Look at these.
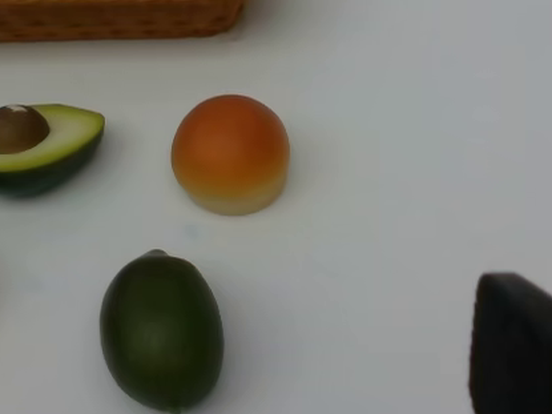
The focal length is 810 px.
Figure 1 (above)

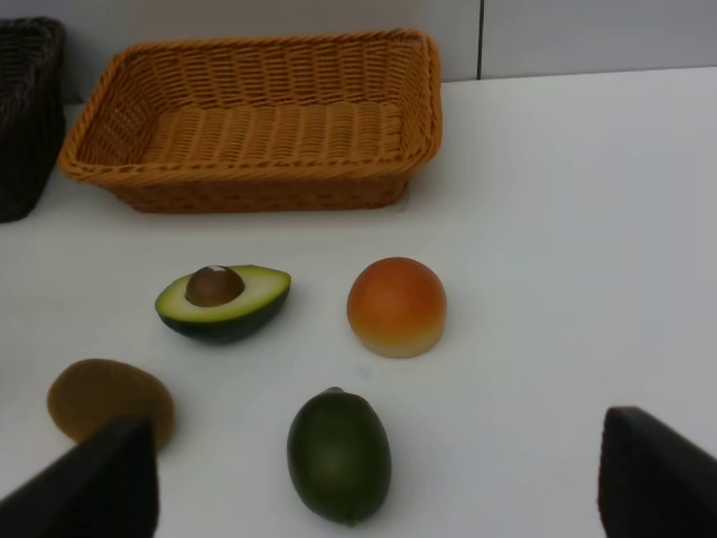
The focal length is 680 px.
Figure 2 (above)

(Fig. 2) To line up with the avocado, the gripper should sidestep left.
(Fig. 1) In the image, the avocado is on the left.
